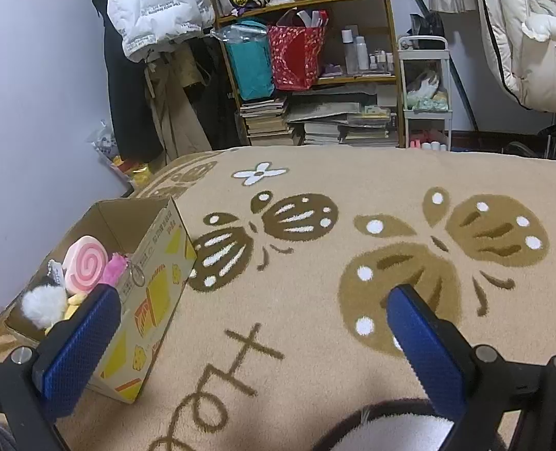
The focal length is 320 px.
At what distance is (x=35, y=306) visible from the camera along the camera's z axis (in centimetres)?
27.6

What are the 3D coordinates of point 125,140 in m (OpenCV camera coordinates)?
(-0.639, -0.349, 1.194)

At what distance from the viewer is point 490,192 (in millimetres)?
437

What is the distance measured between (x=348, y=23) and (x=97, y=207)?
1.229 meters

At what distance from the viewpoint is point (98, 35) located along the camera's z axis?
112.6 cm

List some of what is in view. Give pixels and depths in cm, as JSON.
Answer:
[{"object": "butterfly-patterned rug", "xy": [409, 244], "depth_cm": 40.2}, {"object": "white fluffy pompom", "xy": [44, 301], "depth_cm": 28.3}, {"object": "open cardboard box", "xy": [162, 285], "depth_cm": 36.4}, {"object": "pink swirl-roll cushion", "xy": [87, 265], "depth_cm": 34.3}]

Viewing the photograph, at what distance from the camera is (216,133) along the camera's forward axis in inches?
54.93

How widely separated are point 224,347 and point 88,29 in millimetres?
1507

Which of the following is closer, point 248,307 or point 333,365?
point 333,365

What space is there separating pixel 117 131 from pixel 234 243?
1.017 metres

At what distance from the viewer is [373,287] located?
366 mm

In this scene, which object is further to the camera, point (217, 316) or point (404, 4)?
point (404, 4)

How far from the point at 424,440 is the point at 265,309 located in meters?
0.237

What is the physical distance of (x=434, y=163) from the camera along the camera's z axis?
543 millimetres

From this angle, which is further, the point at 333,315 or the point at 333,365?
the point at 333,315

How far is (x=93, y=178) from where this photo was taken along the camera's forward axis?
1.288 m

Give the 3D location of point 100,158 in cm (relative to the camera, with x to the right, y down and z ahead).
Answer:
(-83.6, -30.4, 130.4)

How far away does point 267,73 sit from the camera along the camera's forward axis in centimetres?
112.9
